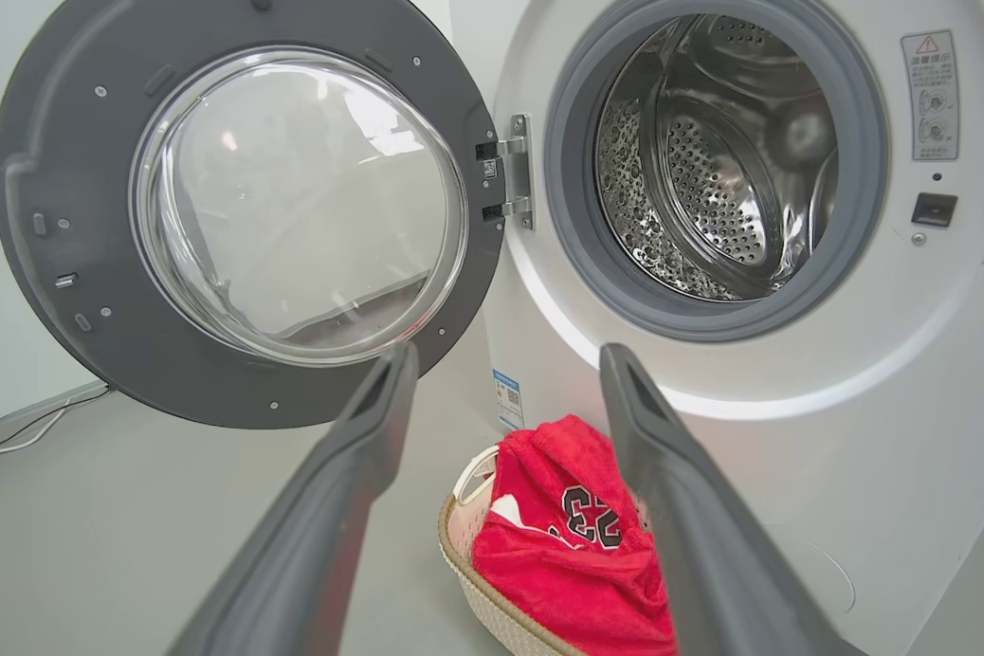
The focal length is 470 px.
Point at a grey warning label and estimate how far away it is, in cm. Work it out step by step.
Location: (929, 95)
Opposite edges: (926, 32), (939, 161)
Apparent size = √((939 - 926)² + (161 - 32)²) = 130 px
True size ≈ 8.2 cm
Depth = focal length · true size / apparent size = 470 · 8.2 / 130 = 29.6 cm
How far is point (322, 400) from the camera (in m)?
0.505
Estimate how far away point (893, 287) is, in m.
0.350
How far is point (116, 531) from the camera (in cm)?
73.5
